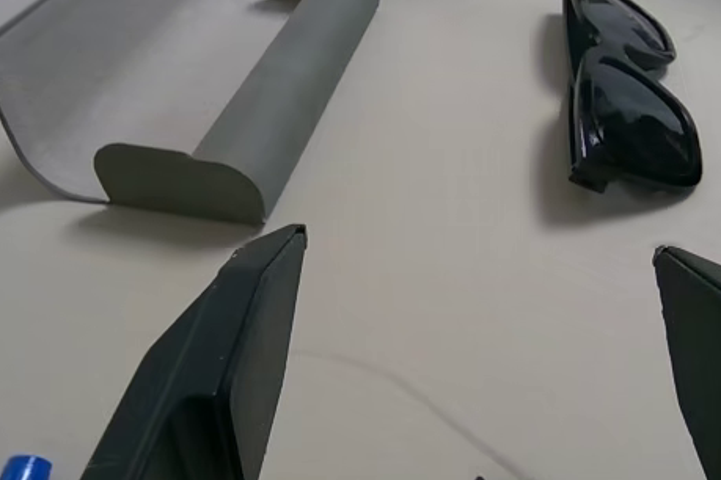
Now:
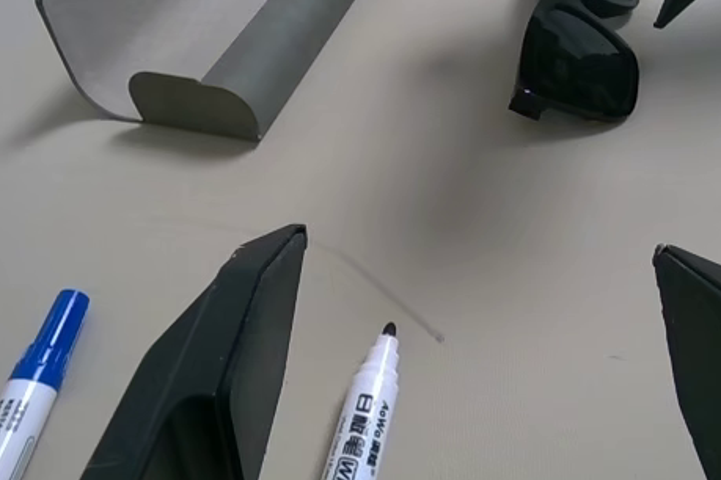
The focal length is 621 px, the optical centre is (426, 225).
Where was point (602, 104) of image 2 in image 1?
[666, 171]
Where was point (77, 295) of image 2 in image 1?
[34, 463]
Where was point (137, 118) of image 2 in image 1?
[102, 198]
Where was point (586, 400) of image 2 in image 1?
out of view
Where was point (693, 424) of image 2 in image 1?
on the gripper
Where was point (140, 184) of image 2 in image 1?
[112, 287]
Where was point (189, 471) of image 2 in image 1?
on the gripper
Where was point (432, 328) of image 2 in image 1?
[523, 476]
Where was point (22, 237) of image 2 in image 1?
out of view
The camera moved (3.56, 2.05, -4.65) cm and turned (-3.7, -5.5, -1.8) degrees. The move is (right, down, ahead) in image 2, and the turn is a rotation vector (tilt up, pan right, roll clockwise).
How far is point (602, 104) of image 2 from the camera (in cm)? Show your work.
Same point in image 1: (666, 171)
Lens distortion: small
Without the rotation = (666, 171) rotated by (3.7, 5.5, 1.8) degrees = (742, 136)
Parallax in x = 742 - 602 = 140 px
Pixels from centre = 742 - 426 = 316 px
Depth = (focal length · move right - pixels from centre · move ahead) / parallax = (621 · 3.56 - 316 · (-4.65)) / 140 = (2210.76 - (-1469.4)) / 140 = 3680.16 / 140 = 26.3 cm
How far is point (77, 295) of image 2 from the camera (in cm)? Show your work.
Same point in image 1: (34, 463)
Lens distortion: small
Without the rotation = (34, 463) rotated by (3.7, 5.5, 1.8) degrees = (114, 396)
Parallax in y = 396 - 295 = 101 px
Pixels from centre = 396 - 225 = 171 px
Depth = (focal length · move down - pixels from centre · move ahead) / parallax = (621 · 2.05 - 171 · (-4.65)) / 101 = (1273.05 - (-795.15)) / 101 = 2068.2 / 101 = 20.5 cm
